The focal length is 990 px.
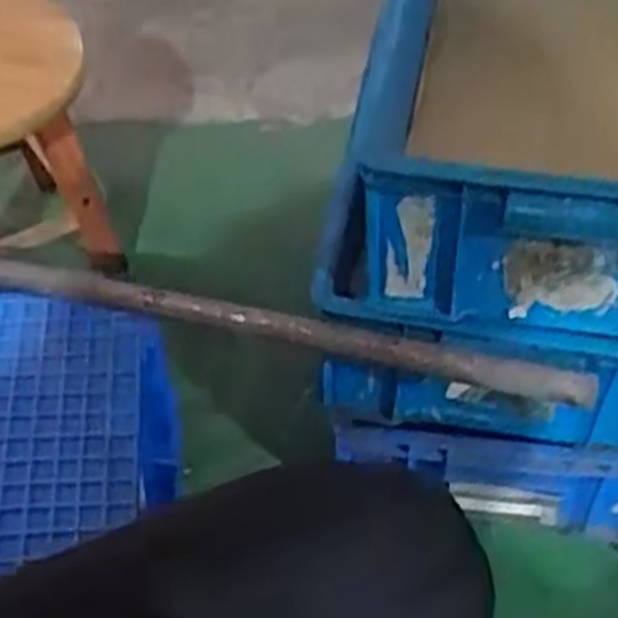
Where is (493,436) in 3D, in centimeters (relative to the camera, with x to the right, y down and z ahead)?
(15.6, 10.7, 82.7)

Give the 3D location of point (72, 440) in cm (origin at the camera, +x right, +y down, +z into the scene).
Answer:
(-19.3, 10.8, 82.6)

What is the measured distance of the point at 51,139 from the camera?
1.118 metres

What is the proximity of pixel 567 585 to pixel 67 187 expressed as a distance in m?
0.735

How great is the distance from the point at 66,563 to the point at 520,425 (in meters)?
0.497

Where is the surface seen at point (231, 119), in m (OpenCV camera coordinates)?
(-0.108, -0.267, 1.438)

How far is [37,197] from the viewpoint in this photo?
55.00 inches

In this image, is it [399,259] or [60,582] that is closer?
[60,582]

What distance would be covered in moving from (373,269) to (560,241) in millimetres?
142

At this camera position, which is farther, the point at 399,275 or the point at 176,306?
the point at 176,306

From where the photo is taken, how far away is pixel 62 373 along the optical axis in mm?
878

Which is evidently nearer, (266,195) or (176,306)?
(176,306)

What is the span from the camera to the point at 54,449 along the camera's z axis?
822mm

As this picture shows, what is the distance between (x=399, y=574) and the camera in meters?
0.346

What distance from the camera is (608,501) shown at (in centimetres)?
85.5

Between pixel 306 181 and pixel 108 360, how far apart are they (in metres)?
0.436

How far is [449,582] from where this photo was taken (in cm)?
35.1

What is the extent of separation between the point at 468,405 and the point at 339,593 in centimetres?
47.7

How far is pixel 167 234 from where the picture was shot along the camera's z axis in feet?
4.307

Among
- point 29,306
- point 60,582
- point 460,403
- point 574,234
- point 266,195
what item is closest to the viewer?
point 60,582

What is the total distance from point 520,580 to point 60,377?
0.448m

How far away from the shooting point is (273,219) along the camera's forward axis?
4.145 ft

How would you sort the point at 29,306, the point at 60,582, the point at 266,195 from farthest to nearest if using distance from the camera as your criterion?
the point at 266,195, the point at 29,306, the point at 60,582
